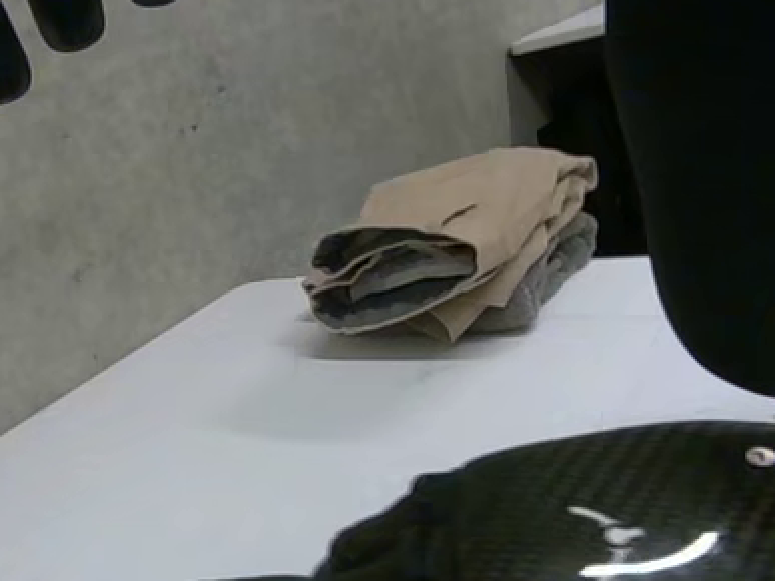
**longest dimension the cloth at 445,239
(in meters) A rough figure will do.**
close to 0.24 meters

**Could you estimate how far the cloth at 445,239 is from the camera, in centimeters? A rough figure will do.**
I'd say 58 centimeters.

